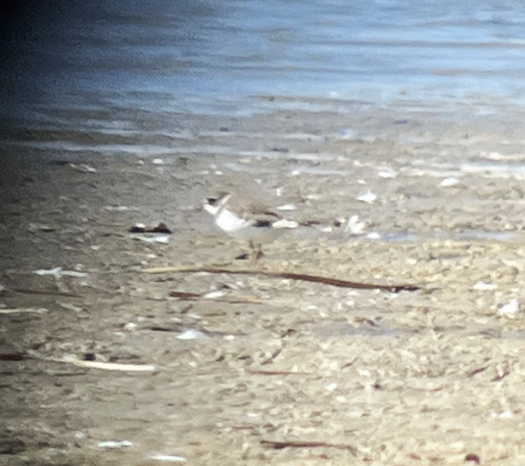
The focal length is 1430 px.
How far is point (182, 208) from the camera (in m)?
2.60
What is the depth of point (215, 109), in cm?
302.3
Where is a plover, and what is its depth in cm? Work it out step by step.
Position in the image: (248, 220)
Endpoints: (205, 204), (295, 227)
Size in the image = √((295 - 205)² + (227 - 204)²) = 93 px
True size ≈ 16.8 cm
Depth = focal length × true size / size in the image = 1430 × 16.8 / 93 = 258.3 cm
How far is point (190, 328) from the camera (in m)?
2.30
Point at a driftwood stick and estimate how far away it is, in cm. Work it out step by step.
Position in the image: (290, 277)
Endpoints: (146, 269), (419, 288)
Size in the image = √((419 - 146)² + (288 - 269)²) = 274 px
True size ≈ 46.2 cm
Depth = focal length × true size / size in the image = 1430 × 46.2 / 274 = 241.1 cm
